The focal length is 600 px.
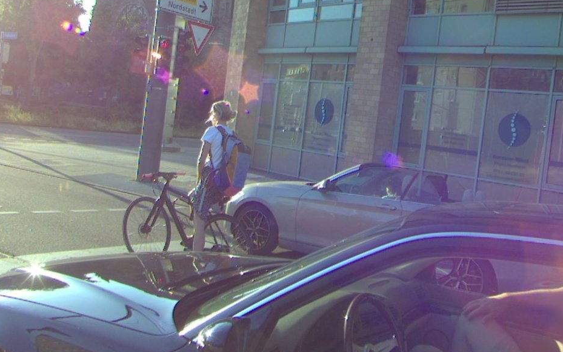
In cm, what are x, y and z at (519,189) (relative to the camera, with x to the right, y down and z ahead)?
(507, 27, 1269)

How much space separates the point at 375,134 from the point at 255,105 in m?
5.47

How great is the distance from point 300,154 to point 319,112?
131cm

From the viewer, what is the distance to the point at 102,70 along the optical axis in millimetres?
54756

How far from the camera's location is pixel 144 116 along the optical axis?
60.2 meters

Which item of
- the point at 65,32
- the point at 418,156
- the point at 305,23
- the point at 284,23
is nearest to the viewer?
the point at 418,156

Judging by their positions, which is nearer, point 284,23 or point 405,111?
point 405,111

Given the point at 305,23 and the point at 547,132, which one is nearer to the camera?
the point at 547,132

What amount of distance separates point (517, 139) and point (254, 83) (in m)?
8.55

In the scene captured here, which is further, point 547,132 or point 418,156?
point 418,156

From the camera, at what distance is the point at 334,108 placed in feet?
53.3

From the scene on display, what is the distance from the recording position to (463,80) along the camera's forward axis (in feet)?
49.2

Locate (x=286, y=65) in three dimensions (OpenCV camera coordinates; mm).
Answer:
(150, -3218, 17848)

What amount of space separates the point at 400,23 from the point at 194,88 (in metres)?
49.3

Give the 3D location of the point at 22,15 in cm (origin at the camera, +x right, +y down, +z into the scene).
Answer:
(-2009, -1200, 4616)

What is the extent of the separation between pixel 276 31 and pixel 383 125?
5.62 metres

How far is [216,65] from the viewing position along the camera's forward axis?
76.4 metres

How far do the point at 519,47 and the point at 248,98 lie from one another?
8.62m

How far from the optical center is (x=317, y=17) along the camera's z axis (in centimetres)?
1677

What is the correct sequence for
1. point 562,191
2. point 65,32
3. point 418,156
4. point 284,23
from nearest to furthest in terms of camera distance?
point 562,191, point 418,156, point 284,23, point 65,32

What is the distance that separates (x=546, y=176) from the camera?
40.4 feet

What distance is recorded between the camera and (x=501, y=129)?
12927 millimetres

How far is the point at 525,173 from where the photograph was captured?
12.6 meters
